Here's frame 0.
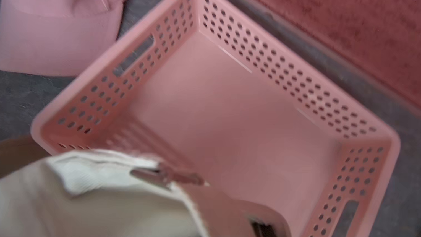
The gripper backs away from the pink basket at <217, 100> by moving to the right.
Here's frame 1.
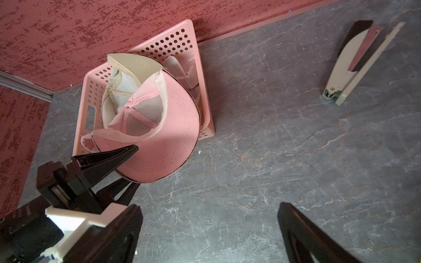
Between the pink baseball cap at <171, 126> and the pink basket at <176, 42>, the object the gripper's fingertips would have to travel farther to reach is the pink basket.
